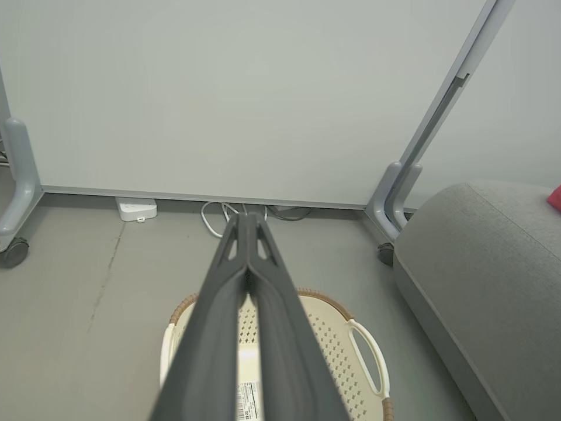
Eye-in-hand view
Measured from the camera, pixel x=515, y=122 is 0.87m away.
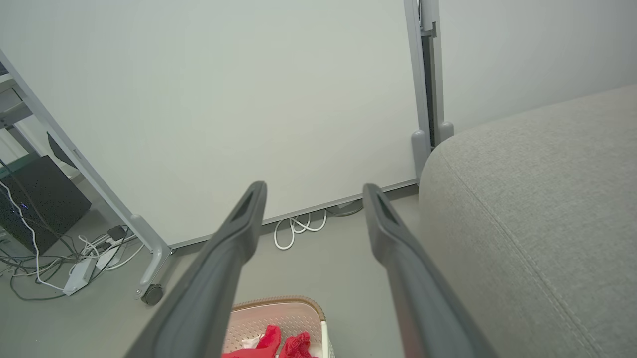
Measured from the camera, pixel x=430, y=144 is 0.73m away.
